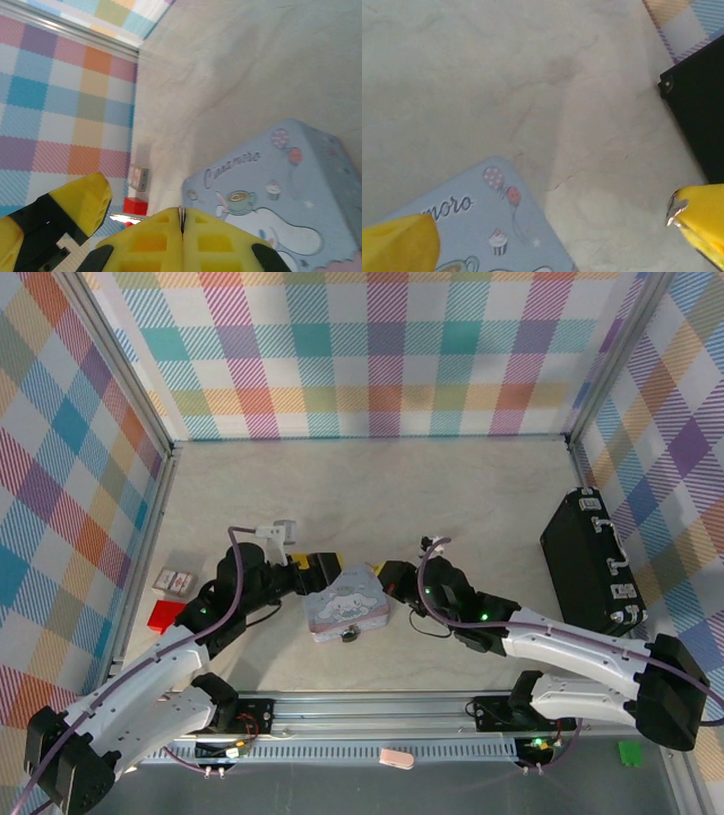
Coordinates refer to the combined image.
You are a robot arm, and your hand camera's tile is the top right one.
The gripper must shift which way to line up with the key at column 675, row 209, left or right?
Right.
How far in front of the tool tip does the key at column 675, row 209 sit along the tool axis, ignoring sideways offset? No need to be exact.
About 64mm.
